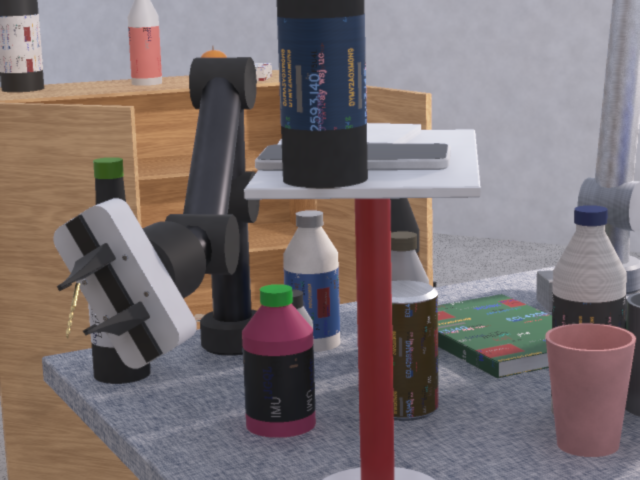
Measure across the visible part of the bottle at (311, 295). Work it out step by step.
Physical span ≈ 15.4 cm
Edge pixels: (308, 211), (314, 351)
Span in pixels = sqrt((314 - 308)^2 + (351 - 211)^2) = 140 px
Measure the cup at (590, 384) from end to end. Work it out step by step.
Physical span ≈ 12.0 cm
Edge pixels: (590, 324), (590, 456)
Span in pixels = 456 - 324 = 132 px
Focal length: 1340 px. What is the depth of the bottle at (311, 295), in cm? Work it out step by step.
Distance from the camera = focal length * physical span / span in pixels = 1340 * 15.4 / 140 = 147.4 cm
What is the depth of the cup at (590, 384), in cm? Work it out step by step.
Distance from the camera = focal length * physical span / span in pixels = 1340 * 12.0 / 132 = 121.8 cm
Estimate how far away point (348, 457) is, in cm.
119.4
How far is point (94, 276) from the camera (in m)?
1.097
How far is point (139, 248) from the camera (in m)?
1.095
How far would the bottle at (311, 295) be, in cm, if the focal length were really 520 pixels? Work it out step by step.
Distance from the camera = focal length * physical span / span in pixels = 520 * 15.4 / 140 = 57.2 cm
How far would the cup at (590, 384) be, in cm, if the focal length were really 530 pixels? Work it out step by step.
Distance from the camera = focal length * physical span / span in pixels = 530 * 12.0 / 132 = 48.2 cm
